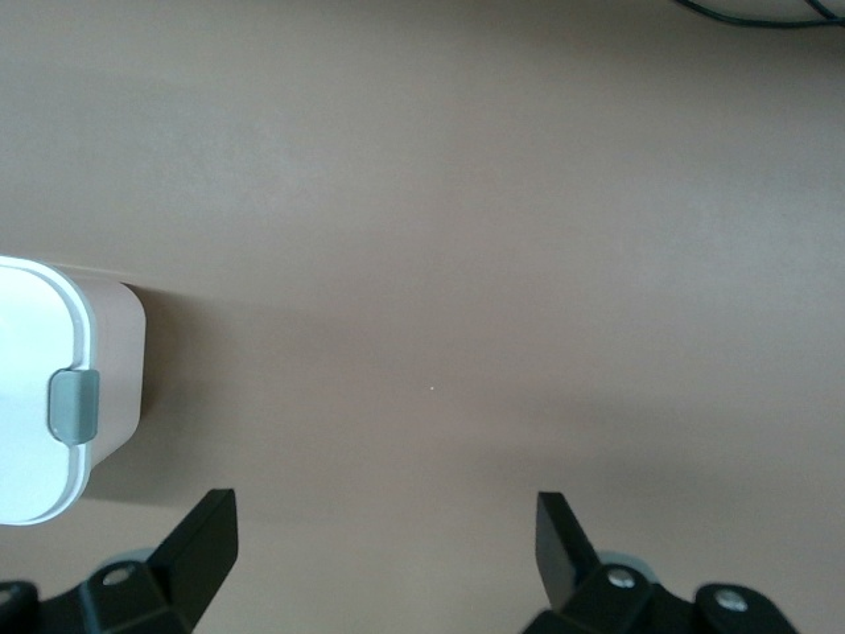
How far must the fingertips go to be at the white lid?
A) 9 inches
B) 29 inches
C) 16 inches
C
